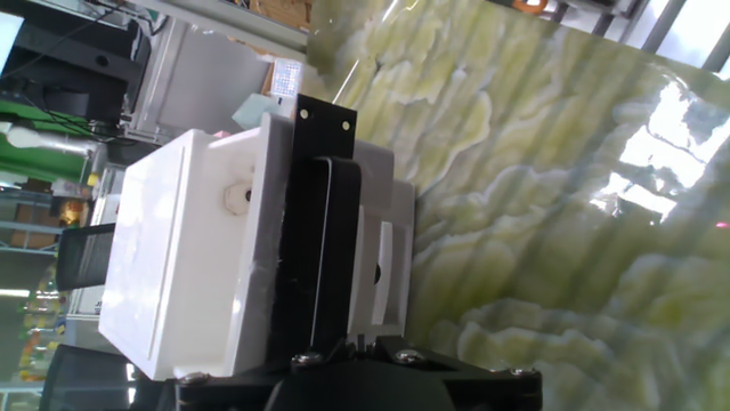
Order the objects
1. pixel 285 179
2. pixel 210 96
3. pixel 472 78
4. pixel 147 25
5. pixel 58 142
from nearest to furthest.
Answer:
pixel 285 179 < pixel 472 78 < pixel 210 96 < pixel 147 25 < pixel 58 142

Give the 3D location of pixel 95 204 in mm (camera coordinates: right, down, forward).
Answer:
(-1528, 24, 2897)

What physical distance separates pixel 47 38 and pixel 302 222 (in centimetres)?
196.4

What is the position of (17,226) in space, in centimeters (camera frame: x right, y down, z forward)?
(-228.6, 16.9, 336.9)

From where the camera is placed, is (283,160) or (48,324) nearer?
(283,160)

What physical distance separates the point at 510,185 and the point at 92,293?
3518 mm

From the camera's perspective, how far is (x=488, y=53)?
16.35 inches

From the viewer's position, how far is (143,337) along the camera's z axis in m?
0.36

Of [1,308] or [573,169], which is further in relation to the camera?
[1,308]

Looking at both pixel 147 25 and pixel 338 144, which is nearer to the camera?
pixel 338 144

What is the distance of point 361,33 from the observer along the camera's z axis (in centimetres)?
57.1

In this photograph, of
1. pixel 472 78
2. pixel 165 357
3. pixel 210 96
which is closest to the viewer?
pixel 165 357

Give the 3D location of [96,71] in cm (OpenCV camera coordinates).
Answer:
(-99.5, -47.2, 189.3)

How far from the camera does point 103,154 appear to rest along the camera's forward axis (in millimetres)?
2768

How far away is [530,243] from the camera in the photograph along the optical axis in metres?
0.35

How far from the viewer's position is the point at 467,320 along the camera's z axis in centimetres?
38.6

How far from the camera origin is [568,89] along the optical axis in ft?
1.14

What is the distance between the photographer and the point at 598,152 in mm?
321

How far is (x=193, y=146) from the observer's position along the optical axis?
13.74 inches

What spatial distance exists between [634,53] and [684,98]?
46 millimetres

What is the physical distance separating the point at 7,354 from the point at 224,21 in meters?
3.96

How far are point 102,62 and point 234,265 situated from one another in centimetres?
184.0
